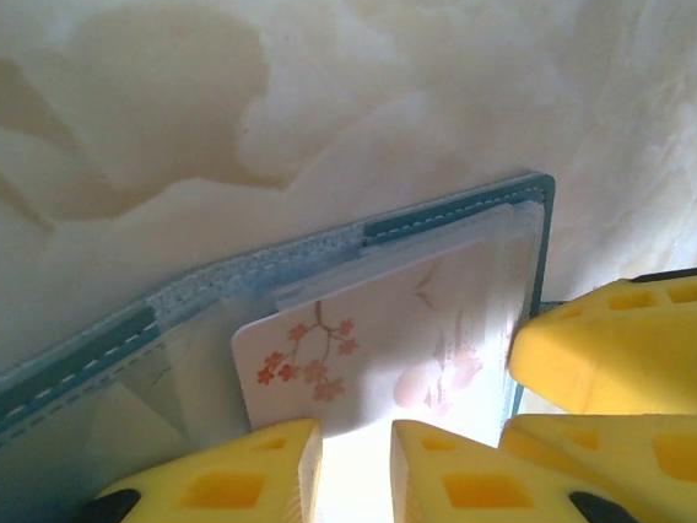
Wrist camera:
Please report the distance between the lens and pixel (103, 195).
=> The camera is 6.5cm from pixel (103, 195).
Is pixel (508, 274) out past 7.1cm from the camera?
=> yes
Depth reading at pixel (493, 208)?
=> Close to 11.3cm.
